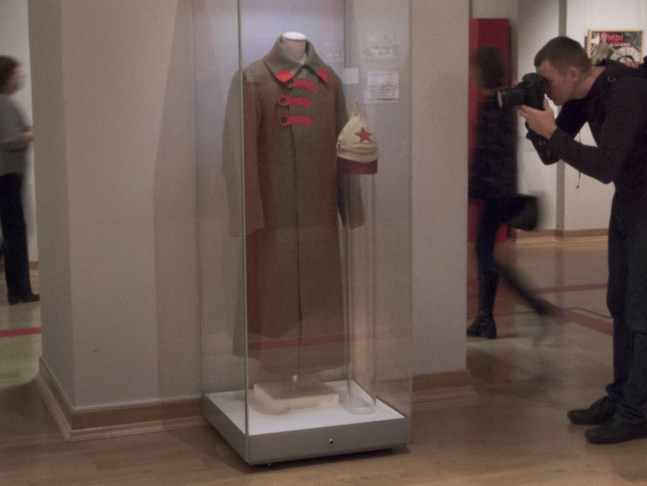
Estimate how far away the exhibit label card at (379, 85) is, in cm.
376.0
